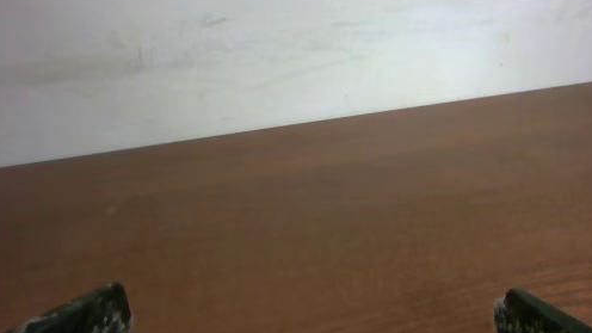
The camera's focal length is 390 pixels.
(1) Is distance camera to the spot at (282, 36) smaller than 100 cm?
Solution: yes
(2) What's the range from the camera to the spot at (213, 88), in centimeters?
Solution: 59.6
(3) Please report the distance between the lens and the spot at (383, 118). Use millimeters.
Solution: 611
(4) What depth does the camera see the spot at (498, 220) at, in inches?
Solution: 14.4
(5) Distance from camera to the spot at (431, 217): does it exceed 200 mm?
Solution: yes
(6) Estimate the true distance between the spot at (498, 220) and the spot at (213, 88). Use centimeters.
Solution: 43.1
